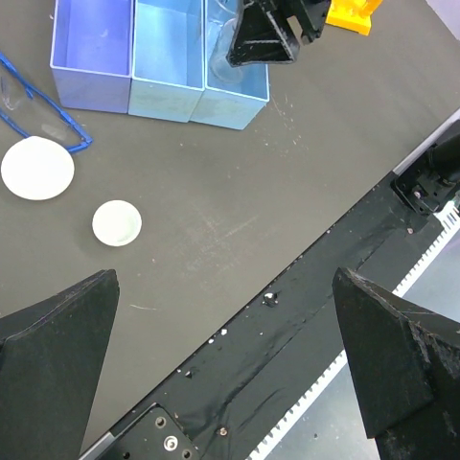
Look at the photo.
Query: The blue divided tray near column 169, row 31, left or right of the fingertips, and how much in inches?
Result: 2.8 in left
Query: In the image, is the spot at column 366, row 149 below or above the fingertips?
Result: Above
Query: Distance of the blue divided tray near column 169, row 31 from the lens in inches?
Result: Around 18.6 in
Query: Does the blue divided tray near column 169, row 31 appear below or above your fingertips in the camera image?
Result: Above
